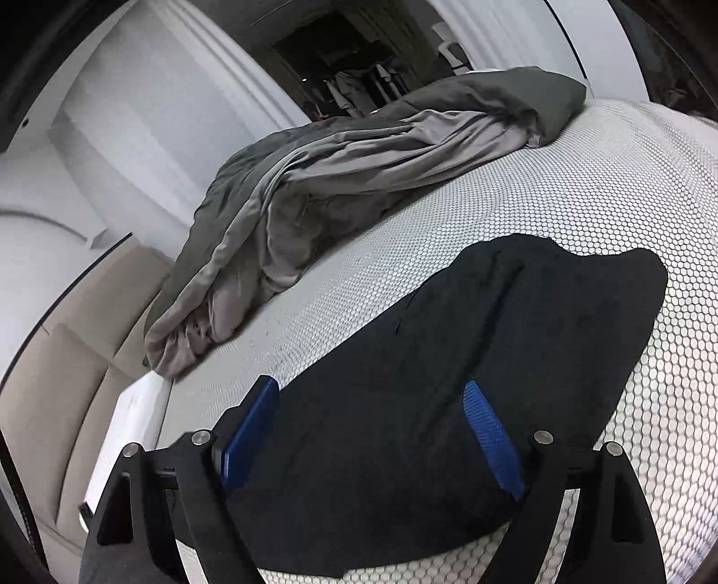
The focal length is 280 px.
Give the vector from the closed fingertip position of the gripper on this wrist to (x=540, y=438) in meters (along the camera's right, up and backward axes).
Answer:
(0.055, -0.007, 0.061)

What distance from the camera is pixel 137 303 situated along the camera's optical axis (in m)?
1.267

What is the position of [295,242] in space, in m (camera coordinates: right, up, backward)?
(-0.167, 0.144, -0.616)

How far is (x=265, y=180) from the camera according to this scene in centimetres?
48.9

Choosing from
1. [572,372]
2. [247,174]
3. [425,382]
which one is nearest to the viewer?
[572,372]

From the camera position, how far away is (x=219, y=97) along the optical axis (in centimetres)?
109.9

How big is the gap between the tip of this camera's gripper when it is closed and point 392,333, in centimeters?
16.6

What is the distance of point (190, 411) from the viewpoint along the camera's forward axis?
56.7 cm

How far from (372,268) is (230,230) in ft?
1.055

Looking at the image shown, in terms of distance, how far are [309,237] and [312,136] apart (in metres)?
0.241

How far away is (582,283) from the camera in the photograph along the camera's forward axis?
0.589 ft

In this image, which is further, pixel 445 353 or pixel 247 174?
pixel 247 174

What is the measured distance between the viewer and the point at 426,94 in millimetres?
544

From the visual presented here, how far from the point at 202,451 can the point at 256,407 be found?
33 millimetres

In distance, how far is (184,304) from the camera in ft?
1.926

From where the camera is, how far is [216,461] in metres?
0.064

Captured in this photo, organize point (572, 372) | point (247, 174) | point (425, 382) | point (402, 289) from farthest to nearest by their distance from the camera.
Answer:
point (247, 174)
point (402, 289)
point (425, 382)
point (572, 372)

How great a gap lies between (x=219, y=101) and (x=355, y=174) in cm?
140.4

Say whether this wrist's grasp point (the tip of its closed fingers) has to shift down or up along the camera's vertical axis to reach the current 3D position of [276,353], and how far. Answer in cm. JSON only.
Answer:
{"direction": "down", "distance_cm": 5.5}

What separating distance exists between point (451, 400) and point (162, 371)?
917 millimetres

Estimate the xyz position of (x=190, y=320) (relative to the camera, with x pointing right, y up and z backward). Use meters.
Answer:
(-0.479, -0.042, -0.640)

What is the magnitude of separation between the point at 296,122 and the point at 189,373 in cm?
141.8

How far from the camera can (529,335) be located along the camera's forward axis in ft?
0.637

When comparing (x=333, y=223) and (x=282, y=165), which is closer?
(x=282, y=165)

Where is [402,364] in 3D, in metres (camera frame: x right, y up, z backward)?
(0.034, -0.057, -0.257)

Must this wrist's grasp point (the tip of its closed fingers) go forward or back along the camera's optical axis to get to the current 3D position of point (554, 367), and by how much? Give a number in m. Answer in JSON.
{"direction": "forward", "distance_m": 0.037}

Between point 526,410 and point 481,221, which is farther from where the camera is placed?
point 481,221
